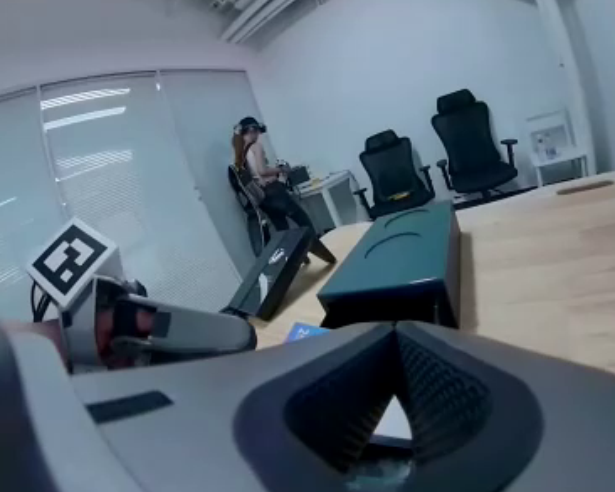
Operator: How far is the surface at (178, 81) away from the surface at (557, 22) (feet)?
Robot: 11
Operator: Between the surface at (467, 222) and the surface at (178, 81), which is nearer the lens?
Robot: surface at (467, 222)
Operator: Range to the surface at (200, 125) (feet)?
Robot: 8
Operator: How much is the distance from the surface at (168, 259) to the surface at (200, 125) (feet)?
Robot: 4
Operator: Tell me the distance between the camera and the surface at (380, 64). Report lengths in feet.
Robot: 7
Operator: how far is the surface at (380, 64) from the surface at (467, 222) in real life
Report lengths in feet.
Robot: 8
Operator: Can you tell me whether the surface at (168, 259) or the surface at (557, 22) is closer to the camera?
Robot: surface at (557, 22)
